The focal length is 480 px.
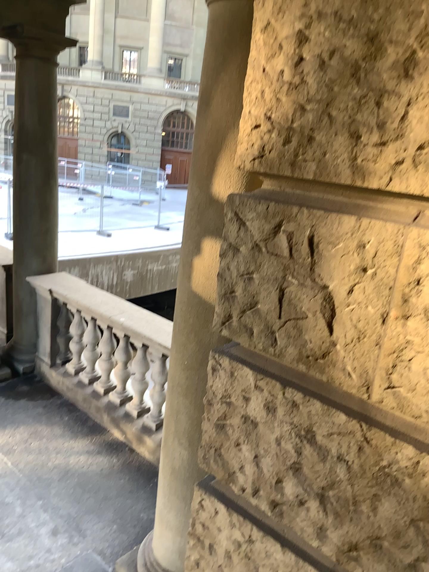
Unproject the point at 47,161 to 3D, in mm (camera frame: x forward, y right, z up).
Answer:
(4367, -1532, 1092)

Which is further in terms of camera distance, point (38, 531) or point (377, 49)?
point (38, 531)

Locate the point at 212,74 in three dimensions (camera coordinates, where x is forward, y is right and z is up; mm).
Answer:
(1869, -6, 810)

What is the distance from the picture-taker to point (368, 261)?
3.74 feet

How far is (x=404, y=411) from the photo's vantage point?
114 centimetres

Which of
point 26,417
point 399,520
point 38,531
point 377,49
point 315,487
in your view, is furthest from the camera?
point 26,417

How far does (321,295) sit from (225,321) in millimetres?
354

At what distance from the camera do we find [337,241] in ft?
3.91

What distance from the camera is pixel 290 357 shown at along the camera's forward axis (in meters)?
1.35

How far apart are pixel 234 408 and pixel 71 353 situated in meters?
3.16

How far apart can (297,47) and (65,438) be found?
3449mm

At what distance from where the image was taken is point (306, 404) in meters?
1.32

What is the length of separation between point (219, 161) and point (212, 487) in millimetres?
1229

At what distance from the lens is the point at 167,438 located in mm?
2336

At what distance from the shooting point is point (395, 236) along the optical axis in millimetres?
1087

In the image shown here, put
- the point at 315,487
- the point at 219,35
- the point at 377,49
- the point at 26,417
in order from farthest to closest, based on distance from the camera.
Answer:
1. the point at 26,417
2. the point at 219,35
3. the point at 315,487
4. the point at 377,49

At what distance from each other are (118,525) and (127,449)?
76 cm

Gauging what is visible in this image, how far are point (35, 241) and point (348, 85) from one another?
4.01 m

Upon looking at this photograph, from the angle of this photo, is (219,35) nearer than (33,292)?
Yes

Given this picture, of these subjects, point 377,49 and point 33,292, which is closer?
point 377,49

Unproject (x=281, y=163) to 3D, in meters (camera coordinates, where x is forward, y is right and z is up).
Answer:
(1.27, 0.18, 0.31)

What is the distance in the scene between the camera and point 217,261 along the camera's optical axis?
185 centimetres

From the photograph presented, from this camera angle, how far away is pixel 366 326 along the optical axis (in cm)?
117
